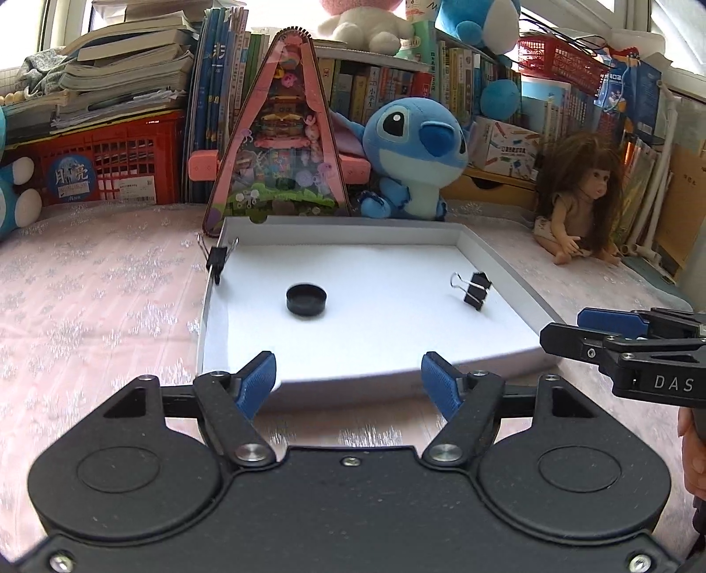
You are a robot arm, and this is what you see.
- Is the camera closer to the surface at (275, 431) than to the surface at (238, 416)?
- no
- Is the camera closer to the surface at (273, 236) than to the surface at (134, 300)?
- no
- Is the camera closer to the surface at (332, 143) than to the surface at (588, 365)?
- no
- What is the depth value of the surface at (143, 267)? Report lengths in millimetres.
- 288 mm
